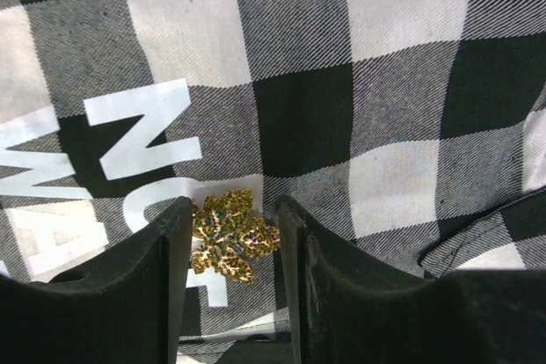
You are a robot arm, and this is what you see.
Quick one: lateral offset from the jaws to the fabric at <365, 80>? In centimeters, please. 4.5 centimeters right
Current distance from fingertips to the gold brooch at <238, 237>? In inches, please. 0.6 inches
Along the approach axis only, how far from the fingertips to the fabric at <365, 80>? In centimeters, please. 2.3 centimeters
